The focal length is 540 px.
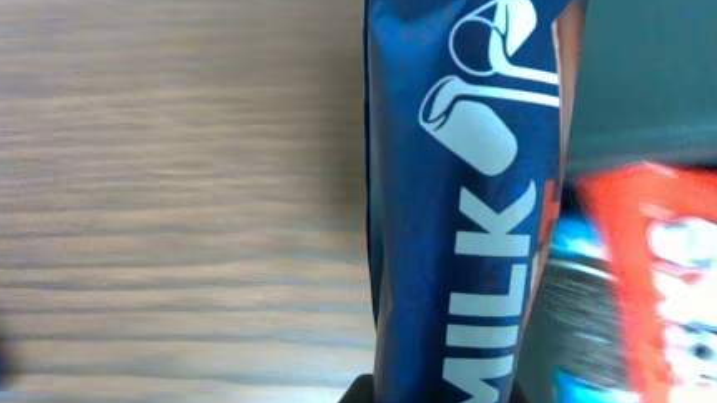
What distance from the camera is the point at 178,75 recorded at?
23.1cm

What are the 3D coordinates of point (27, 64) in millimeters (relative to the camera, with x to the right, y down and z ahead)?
(-132, -55, 237)

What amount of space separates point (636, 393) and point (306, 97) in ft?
0.54

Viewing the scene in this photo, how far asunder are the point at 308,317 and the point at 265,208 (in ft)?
0.15

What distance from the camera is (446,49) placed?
0.06 m

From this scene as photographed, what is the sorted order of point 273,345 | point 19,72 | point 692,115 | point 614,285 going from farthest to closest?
1. point 19,72
2. point 273,345
3. point 614,285
4. point 692,115

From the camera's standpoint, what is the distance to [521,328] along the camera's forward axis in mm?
65

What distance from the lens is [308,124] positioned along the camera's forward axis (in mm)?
225

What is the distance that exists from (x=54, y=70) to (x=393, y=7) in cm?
21.4

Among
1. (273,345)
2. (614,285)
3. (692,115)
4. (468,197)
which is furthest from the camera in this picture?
(273,345)

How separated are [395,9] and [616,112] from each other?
0.327ft

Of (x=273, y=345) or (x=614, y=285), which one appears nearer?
(x=614, y=285)

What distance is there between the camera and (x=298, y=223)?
0.22 metres

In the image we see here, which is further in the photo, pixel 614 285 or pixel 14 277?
pixel 14 277

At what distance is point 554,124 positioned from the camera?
0.197ft

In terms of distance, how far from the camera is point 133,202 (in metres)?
0.23

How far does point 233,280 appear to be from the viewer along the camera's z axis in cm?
22.0

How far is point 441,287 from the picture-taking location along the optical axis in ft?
0.21

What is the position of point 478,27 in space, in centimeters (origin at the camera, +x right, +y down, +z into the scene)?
(1.3, -1.9, 5.9)

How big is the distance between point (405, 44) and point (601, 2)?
0.13m

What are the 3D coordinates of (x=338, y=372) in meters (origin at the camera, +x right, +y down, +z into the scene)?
(-0.007, 0.067, 0.213)

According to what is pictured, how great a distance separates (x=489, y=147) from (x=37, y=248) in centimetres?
22.0
